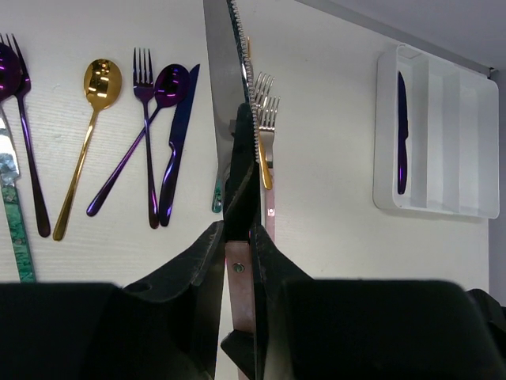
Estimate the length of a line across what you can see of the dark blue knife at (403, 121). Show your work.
True span ≈ 19.9 cm
Edge pixels: (403, 79), (403, 193)
Span in the image = 193 − 79 = 114 px
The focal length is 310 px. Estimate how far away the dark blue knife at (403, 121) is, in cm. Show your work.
Depth = focal length × true span / span in the image = 310 × 19.9 / 114 = 54.1 cm
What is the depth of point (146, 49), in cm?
38.3
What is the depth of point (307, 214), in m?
0.452
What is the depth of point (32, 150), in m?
0.329
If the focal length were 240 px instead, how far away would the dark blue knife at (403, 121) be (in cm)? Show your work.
Depth = focal length × true span / span in the image = 240 × 19.9 / 114 = 41.9 cm
